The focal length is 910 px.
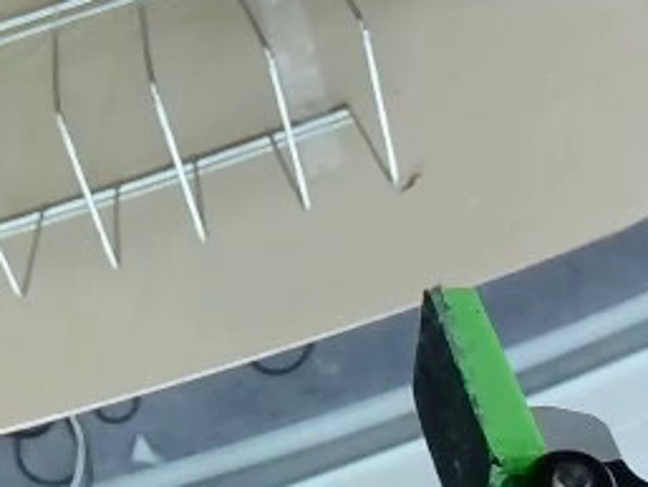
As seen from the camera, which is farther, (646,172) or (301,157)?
(646,172)

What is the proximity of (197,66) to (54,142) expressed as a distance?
7.4 cm

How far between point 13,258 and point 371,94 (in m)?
0.187

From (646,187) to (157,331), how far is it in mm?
272

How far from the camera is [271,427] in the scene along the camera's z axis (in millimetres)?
1721

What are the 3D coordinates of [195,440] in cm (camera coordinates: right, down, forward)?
(-23.3, 37.3, 169.9)

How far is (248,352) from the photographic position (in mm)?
481

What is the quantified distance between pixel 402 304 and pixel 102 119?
186mm

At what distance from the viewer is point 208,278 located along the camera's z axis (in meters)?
0.453

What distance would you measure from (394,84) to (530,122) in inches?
3.01

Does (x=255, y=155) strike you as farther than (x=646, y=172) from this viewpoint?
No

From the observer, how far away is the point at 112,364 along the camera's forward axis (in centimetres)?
46.8

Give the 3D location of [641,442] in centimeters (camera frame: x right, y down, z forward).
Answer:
(57.3, 36.2, 156.7)

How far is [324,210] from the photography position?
448mm

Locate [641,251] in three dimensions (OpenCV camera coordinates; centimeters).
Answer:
(61.0, 2.5, 170.0)

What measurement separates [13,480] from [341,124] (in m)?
1.461

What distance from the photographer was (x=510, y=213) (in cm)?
47.2

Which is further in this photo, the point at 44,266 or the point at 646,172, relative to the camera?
the point at 646,172

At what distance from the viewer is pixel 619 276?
1.719 meters

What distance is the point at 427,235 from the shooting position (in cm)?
46.8

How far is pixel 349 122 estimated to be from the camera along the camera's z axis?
426mm
